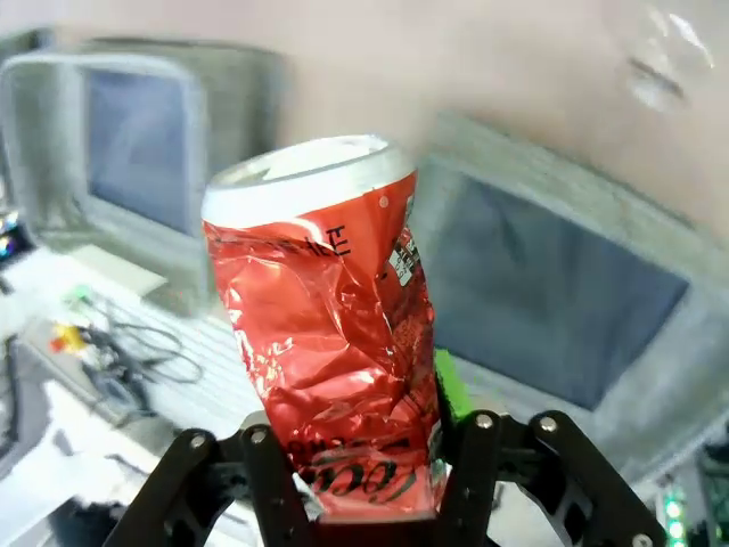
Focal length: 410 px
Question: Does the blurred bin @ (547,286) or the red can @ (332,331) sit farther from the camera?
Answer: the blurred bin

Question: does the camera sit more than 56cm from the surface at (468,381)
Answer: no

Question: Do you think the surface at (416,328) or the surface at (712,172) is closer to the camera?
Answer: the surface at (416,328)

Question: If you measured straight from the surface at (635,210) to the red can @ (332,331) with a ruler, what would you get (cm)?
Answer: roughly 22.2cm

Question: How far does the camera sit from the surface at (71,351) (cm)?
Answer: roughly 82.5cm

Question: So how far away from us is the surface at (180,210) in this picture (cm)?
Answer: roughly 38.4cm

